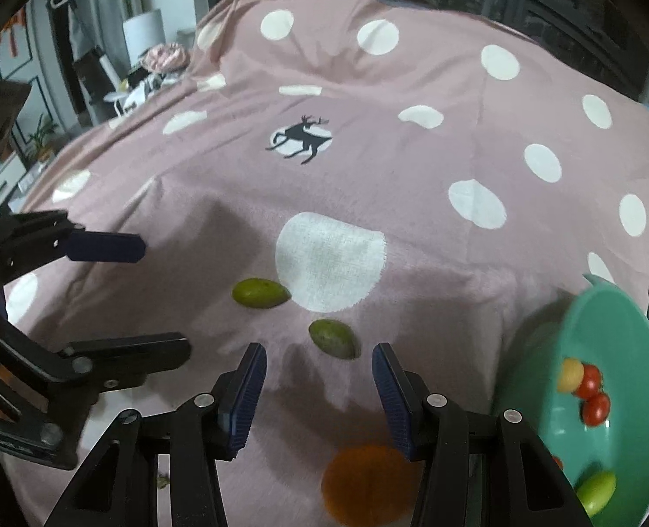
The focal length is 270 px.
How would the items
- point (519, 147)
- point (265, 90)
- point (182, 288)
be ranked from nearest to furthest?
1. point (182, 288)
2. point (519, 147)
3. point (265, 90)

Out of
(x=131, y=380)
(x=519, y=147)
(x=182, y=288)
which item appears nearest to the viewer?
(x=131, y=380)

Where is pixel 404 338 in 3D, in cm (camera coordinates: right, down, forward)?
(4.6, 4.3, 14.6)

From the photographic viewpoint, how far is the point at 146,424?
0.06 m

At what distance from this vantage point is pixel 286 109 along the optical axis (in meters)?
0.33

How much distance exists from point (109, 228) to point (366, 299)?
0.20 metres

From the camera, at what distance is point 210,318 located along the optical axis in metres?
0.16

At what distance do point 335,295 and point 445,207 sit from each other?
143 mm

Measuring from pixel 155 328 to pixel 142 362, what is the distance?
0.278 feet

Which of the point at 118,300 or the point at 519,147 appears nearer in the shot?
the point at 118,300

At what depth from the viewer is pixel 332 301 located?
0.17m

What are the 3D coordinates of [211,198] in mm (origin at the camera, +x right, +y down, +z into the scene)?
(-83, -49, 183)

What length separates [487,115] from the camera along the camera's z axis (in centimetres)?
31.1

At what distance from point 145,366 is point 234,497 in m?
0.09

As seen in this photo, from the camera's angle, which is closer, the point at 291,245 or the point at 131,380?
the point at 131,380

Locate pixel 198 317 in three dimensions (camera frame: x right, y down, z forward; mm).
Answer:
(-81, 34, 157)

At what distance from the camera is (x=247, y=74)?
0.40 metres

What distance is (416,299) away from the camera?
0.502 ft

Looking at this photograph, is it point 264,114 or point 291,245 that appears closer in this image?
point 291,245

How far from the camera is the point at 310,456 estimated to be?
0.375 ft

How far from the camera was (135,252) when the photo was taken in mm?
138

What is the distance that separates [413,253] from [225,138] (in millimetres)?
244
